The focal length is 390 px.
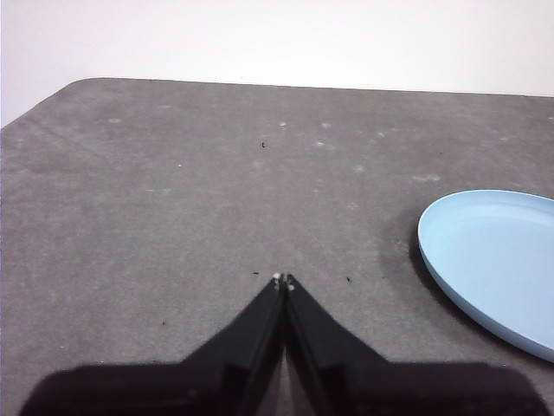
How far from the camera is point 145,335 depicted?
253 millimetres

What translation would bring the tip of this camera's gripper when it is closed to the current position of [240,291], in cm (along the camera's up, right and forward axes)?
(-3.4, -3.2, 15.7)

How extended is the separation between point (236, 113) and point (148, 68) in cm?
23.5

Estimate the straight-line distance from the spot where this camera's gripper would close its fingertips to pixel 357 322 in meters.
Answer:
0.16

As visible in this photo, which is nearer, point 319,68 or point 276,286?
point 276,286

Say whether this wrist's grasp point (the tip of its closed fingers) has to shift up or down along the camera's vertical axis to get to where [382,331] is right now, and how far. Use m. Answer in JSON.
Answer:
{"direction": "down", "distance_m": 0.056}

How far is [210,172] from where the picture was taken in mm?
440

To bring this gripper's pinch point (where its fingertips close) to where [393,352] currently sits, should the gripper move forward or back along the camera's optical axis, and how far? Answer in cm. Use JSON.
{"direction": "forward", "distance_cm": 12.0}

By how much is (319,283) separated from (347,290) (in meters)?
0.02

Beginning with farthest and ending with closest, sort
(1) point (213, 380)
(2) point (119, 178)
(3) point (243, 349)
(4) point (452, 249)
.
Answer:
(2) point (119, 178), (4) point (452, 249), (3) point (243, 349), (1) point (213, 380)

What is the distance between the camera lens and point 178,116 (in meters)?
0.58

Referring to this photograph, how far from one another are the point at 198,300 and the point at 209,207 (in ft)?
0.40

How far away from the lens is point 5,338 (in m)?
0.24

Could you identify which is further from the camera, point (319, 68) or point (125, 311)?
point (319, 68)

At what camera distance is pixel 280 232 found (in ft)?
1.16

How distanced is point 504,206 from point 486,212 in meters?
0.02

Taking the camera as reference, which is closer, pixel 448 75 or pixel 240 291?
pixel 240 291

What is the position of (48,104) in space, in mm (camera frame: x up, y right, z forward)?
(156, -352, 591)

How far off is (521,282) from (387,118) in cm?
37.4

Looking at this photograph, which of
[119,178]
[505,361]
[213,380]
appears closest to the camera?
[213,380]

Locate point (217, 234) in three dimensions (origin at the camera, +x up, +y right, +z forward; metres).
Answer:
(-0.023, -0.058, 0.346)

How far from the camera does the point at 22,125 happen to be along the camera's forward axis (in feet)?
1.71

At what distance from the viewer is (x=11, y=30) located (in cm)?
67.2

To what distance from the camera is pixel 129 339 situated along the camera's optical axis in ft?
0.82

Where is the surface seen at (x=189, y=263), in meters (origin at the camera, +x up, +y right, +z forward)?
(-0.043, -0.075, 0.312)

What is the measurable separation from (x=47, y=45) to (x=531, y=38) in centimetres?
86.6

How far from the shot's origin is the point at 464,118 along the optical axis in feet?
2.11
